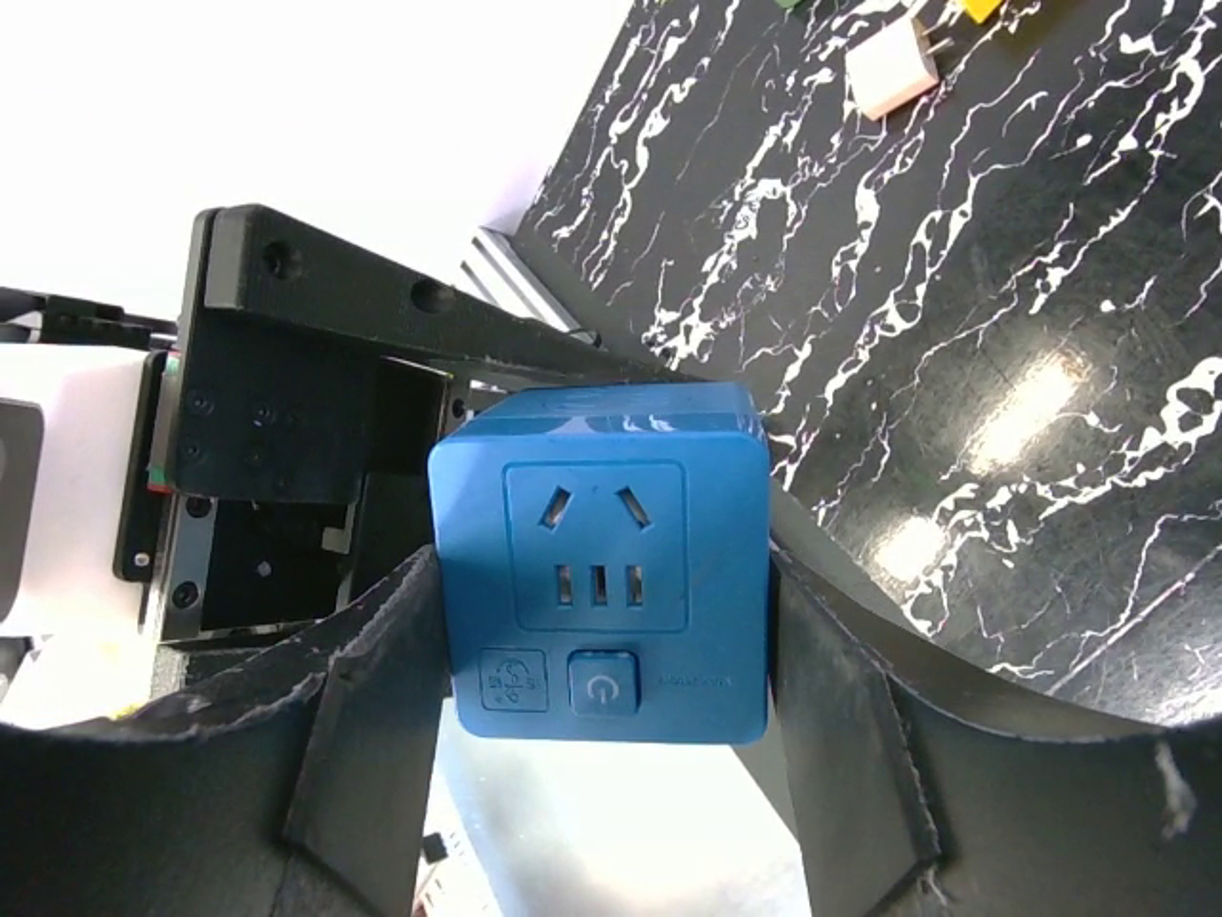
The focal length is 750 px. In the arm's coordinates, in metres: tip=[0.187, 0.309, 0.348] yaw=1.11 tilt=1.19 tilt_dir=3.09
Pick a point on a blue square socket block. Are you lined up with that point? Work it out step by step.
Blue square socket block: at (600, 514)
Going straight down, the gripper lands at: (609, 564)
Offset right in the image ≈ 0.018 m
Offset up in the image ≈ 0.007 m
Image right, in the arm's axes = (cos(yaw), sin(yaw)) = (cos(1.11), sin(1.11)) = (0.445, 0.896)
Image up, in the arm's axes = (-sin(yaw), cos(yaw)) = (-0.896, 0.445)
Move = offset right * image right + offset up * image up = 0.018 * (0.445, 0.896) + 0.007 * (-0.896, 0.445) = (0.002, 0.019) m
Target = tip + move = (0.187, 0.309) + (0.002, 0.019) = (0.189, 0.328) m
Length of the move = sqrt(0.002^2 + 0.019^2) = 0.019 m
Lined up (within 0.02 m)? 0.019 < 0.02, so yes
